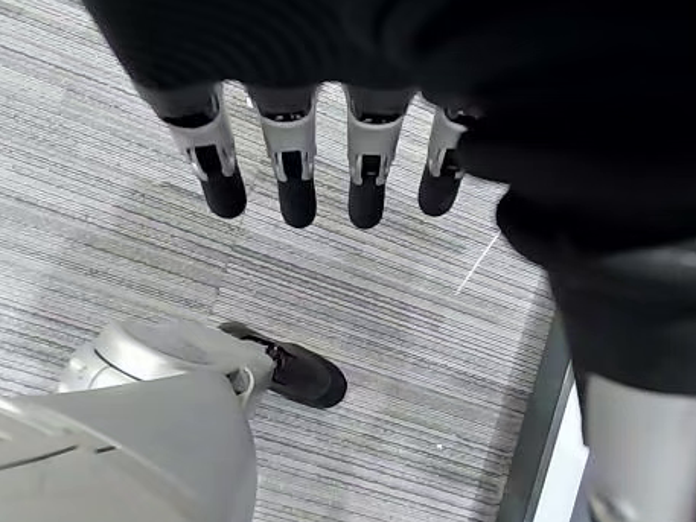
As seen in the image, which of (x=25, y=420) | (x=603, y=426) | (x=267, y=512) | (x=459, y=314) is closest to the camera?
(x=603, y=426)

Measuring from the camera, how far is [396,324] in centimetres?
64.2

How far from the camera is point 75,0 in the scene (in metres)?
0.644

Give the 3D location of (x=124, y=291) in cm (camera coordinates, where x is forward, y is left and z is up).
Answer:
(59.8, 27.4, -3.9)

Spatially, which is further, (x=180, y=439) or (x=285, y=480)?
(x=285, y=480)

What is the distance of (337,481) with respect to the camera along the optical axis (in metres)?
0.598

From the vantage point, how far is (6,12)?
630mm

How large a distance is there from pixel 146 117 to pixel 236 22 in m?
0.620

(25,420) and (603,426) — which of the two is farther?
(25,420)

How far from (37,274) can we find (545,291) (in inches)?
26.09

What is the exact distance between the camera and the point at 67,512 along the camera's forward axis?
0.114m

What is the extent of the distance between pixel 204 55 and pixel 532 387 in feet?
2.218

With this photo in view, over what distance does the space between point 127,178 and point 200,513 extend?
21.60 inches

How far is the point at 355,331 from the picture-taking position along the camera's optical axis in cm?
63.2

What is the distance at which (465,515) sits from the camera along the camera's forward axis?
61.5 cm

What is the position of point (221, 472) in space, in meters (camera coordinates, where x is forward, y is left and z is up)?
(0.187, 0.052, -0.086)

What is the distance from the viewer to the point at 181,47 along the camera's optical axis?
0.083 meters

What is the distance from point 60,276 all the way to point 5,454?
0.532 meters

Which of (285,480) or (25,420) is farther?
(285,480)

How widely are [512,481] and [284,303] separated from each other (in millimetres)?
402

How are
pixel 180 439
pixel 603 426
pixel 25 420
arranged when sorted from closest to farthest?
pixel 603 426 < pixel 25 420 < pixel 180 439

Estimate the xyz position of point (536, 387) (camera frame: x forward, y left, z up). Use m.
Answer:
(0.656, -0.270, -0.180)

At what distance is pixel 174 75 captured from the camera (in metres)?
0.090
